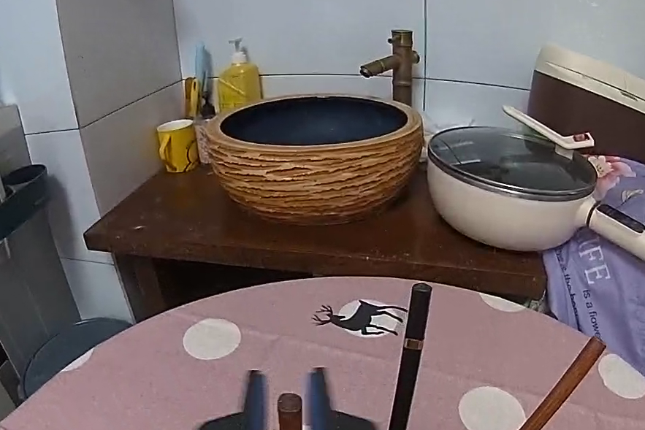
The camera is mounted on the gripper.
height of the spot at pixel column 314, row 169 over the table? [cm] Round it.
12 cm
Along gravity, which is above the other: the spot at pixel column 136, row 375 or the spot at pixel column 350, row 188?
the spot at pixel column 350, row 188
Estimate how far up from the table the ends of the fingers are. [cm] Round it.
25 cm
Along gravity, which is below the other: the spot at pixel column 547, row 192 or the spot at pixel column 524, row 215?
the spot at pixel column 524, row 215
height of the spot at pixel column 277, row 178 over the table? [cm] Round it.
10 cm
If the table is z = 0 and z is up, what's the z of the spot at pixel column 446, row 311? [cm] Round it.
0 cm
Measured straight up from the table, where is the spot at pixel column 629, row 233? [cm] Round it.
9 cm
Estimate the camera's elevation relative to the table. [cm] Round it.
35 cm
